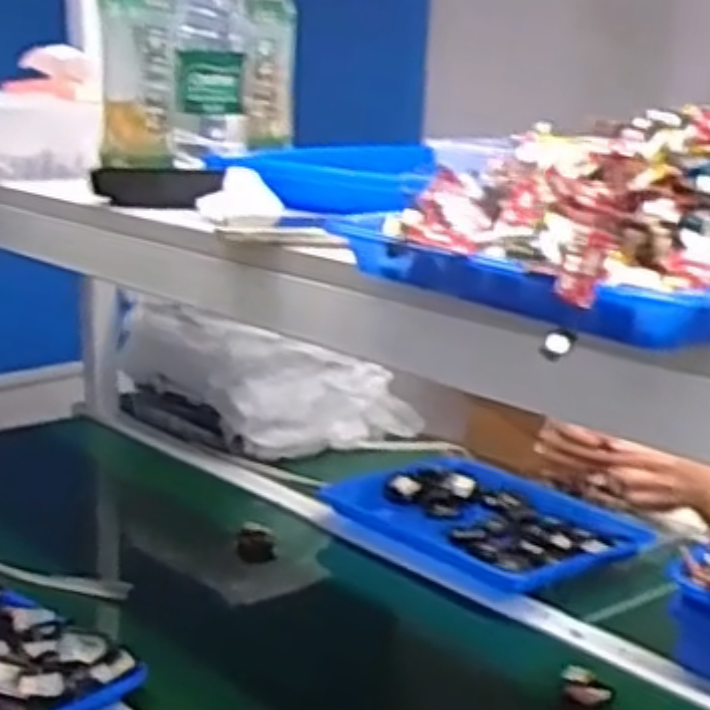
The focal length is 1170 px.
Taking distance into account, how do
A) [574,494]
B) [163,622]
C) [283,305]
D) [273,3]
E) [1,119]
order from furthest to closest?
[163,622] → [574,494] → [273,3] → [1,119] → [283,305]

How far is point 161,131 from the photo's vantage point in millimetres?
923

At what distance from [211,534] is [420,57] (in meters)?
1.418

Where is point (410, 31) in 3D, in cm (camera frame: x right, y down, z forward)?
(12.2, -72.8, 268.7)

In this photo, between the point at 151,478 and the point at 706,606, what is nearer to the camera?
the point at 706,606

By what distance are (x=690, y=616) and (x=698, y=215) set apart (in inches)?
23.18

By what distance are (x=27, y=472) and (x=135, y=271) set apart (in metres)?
0.564

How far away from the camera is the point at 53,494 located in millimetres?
1699

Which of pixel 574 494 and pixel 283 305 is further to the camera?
pixel 574 494

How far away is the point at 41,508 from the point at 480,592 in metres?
0.769

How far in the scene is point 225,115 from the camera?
981mm

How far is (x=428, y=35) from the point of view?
2747 mm

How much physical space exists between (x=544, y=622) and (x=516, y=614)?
31 mm

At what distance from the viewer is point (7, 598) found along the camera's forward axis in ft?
3.370

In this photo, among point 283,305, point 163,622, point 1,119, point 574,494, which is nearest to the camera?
point 283,305

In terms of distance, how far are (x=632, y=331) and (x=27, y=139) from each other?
2.177 ft

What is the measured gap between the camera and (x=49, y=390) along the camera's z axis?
2.275 m

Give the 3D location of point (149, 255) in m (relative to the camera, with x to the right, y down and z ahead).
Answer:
(-0.212, -0.102, 1.208)

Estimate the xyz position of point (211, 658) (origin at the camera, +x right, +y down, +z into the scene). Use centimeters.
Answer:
(-18.9, 40.1, 152.7)

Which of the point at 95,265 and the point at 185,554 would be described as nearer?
the point at 95,265

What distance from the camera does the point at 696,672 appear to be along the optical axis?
3.358ft

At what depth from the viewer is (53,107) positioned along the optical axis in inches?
39.13

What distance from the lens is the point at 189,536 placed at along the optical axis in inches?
69.41
